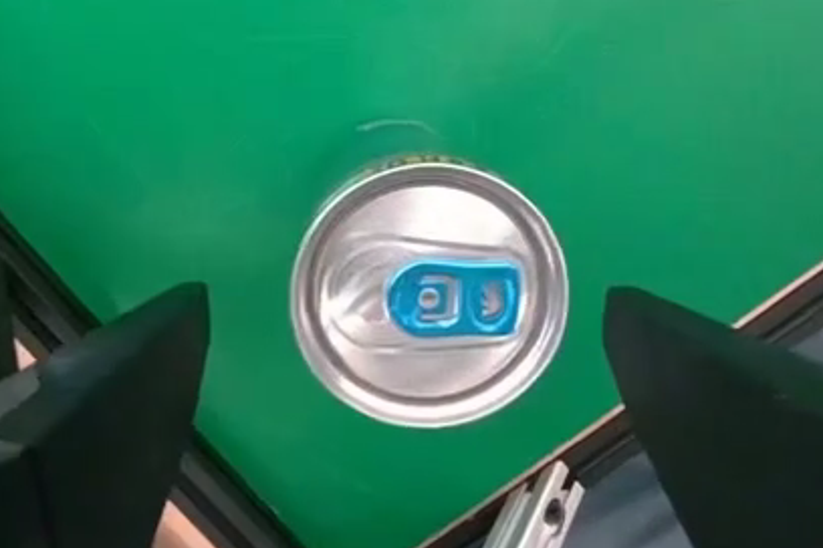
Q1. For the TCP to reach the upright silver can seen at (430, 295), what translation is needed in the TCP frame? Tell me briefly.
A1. That's 0.4 centimeters to the right, 0.1 centimeters up and 0.4 centimeters forward.

